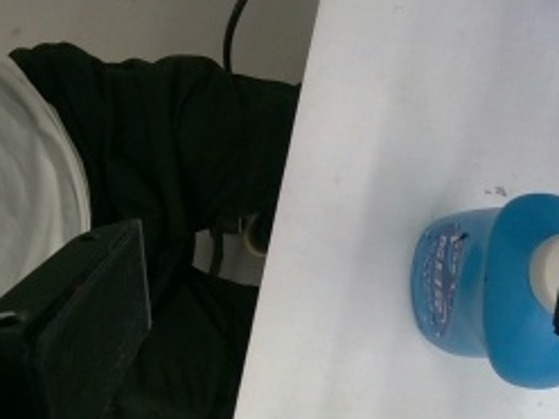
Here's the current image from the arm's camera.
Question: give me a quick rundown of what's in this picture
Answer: A blue bottle sits on a white tabletop, with someone in dark trousers and a white top next to the table and a black gripper part at the lower left.

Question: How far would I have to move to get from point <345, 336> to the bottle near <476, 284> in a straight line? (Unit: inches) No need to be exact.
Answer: 6

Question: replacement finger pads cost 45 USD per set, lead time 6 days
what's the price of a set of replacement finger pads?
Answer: 45 USD per set

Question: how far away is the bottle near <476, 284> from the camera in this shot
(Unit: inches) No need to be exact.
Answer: 9

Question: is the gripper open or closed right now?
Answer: It looks open.

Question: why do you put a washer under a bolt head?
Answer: It spreads the clamping load and protects the surface underneath.

